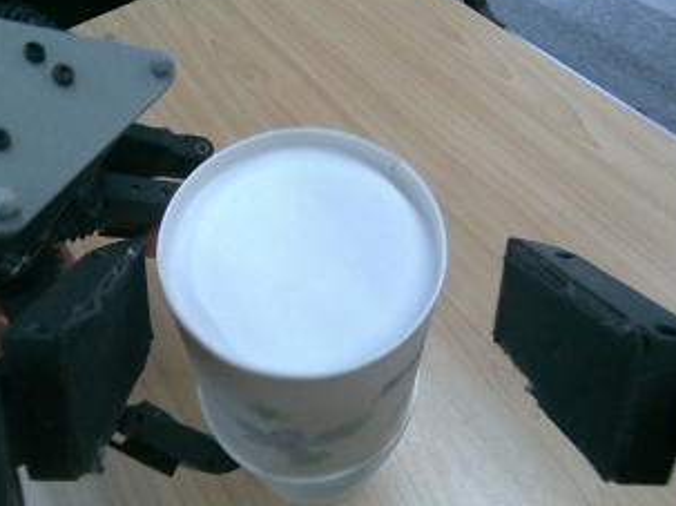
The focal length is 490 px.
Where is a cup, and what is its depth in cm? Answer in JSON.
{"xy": [302, 246], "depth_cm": 10.6}
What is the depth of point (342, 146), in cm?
11.6
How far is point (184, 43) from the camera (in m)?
0.43
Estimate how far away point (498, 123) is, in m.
0.35
